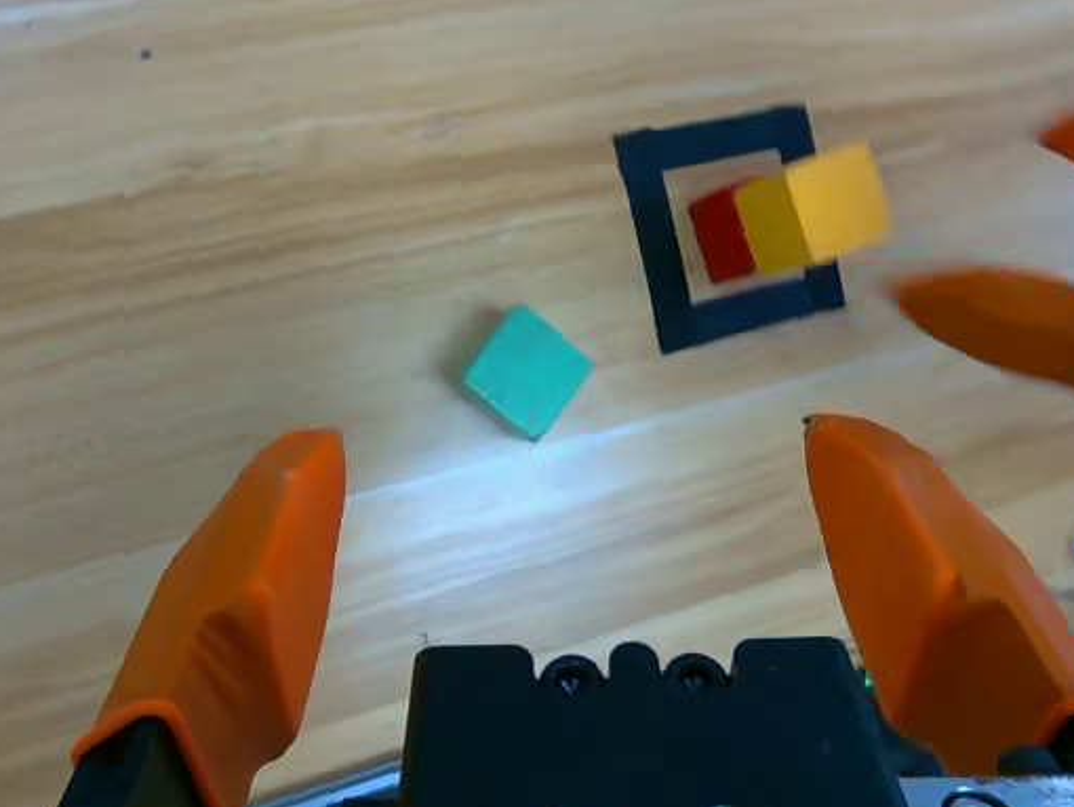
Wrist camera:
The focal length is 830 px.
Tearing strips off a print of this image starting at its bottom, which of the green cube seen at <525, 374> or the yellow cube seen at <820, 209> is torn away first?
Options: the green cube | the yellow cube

the green cube

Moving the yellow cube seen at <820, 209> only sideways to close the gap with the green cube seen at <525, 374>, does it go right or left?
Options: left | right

left

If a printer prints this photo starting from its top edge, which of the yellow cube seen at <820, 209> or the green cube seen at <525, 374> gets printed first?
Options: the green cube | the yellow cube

the yellow cube

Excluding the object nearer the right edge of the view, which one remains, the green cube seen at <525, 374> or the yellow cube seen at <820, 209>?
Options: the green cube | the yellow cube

the green cube

